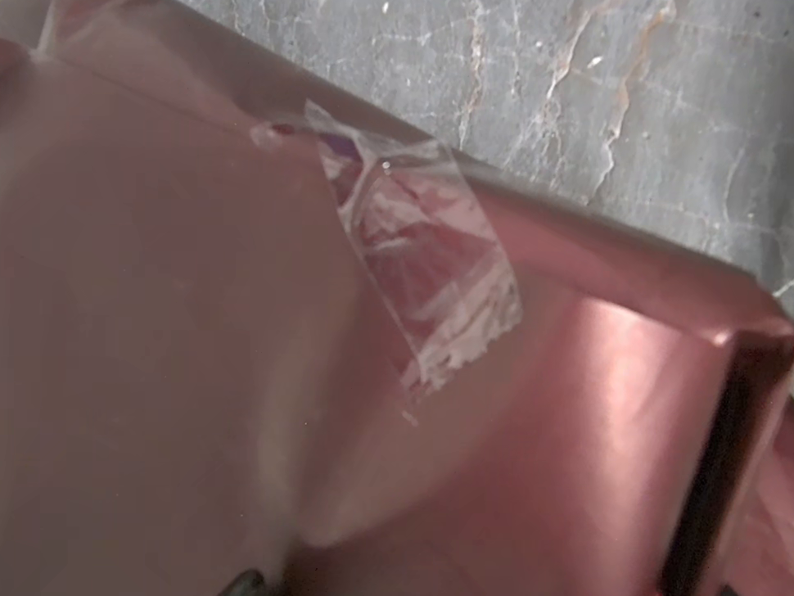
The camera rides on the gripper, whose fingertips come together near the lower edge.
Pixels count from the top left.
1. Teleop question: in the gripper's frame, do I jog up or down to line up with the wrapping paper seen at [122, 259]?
It's up.
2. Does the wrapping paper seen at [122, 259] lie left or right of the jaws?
Going by the photo, left.
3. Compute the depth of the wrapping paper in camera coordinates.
Roughly 9.9 cm.
